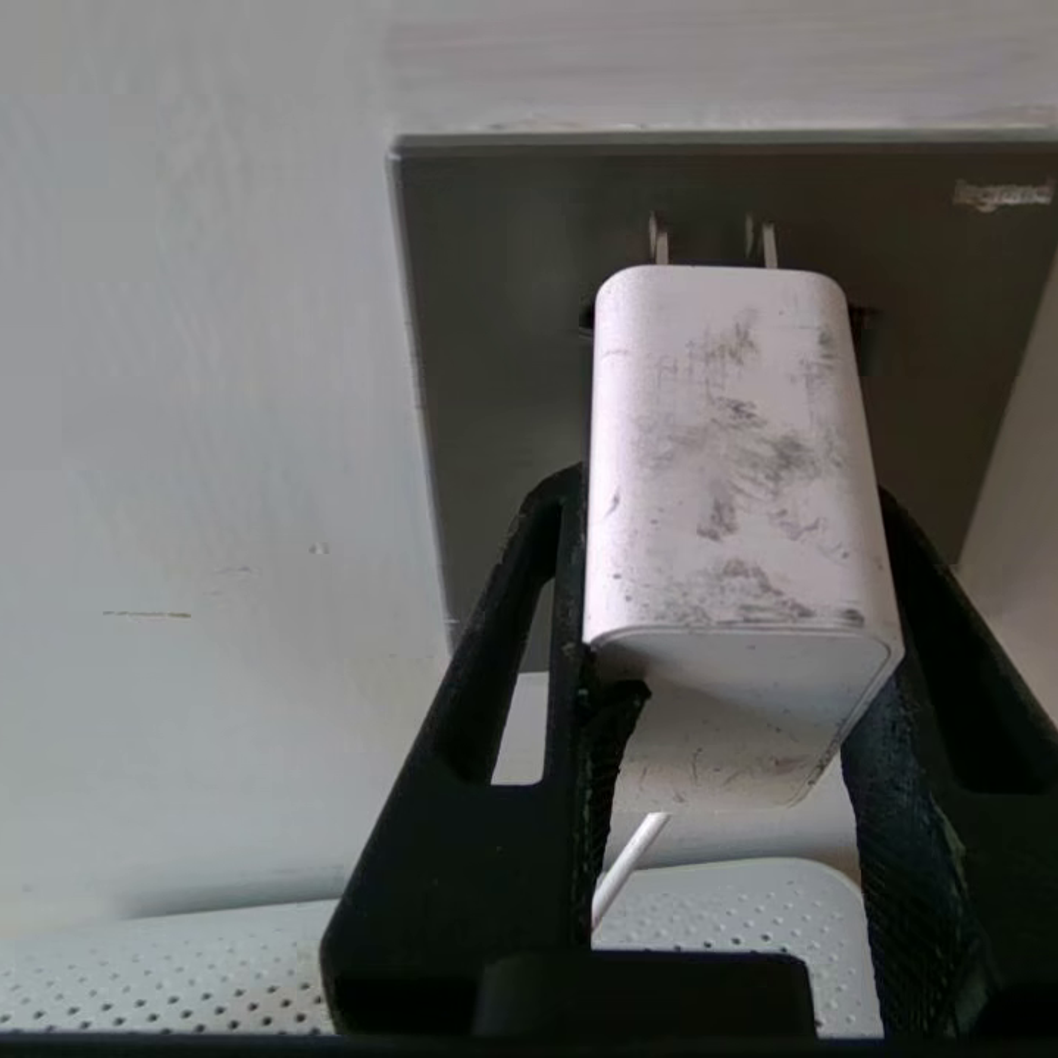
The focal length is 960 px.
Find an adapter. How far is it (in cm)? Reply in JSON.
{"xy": [732, 472], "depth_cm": 9.9}
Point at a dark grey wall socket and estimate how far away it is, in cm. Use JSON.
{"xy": [510, 296], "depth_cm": 12.6}
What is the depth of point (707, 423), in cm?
10.2
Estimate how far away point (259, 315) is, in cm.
13.5
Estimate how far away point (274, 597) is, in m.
0.17
